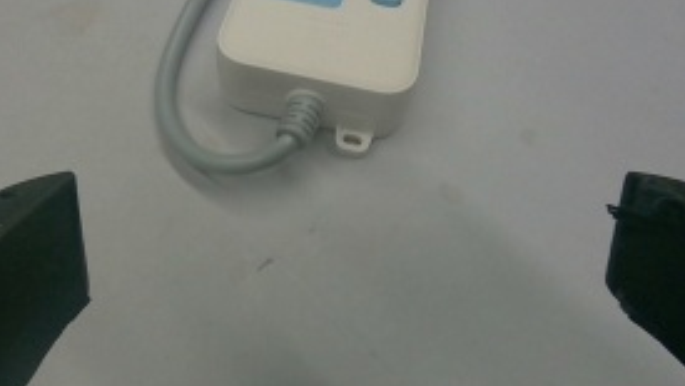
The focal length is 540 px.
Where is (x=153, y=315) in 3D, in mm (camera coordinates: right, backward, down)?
(-57, -162, 37)

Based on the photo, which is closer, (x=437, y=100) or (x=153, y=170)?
(x=153, y=170)

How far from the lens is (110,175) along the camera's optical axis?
181 millimetres

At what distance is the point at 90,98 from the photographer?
0.641 ft

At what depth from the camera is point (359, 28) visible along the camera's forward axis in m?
0.19

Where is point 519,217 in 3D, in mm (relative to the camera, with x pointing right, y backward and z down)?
(61, -194, 8)

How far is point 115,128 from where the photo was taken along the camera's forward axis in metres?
0.19

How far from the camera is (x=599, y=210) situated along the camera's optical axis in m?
0.20

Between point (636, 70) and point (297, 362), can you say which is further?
point (636, 70)

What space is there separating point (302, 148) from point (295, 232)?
0.03m

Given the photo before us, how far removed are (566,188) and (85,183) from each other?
0.557 ft

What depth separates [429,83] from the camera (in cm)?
21.8

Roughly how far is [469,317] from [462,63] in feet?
0.35

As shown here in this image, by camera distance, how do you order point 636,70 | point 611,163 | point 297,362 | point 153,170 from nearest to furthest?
point 297,362, point 153,170, point 611,163, point 636,70

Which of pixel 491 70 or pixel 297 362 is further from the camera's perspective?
pixel 491 70

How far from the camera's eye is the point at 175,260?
17.1cm

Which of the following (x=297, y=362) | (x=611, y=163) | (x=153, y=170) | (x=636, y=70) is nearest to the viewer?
(x=297, y=362)

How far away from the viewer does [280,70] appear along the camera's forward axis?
0.578 ft

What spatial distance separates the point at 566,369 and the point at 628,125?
104mm

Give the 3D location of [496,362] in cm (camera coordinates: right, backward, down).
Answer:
(4.5, -16.9, 5.0)

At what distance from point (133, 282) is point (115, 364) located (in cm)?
2.5

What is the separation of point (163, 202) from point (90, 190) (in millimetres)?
25

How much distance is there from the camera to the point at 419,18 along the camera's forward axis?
195 mm
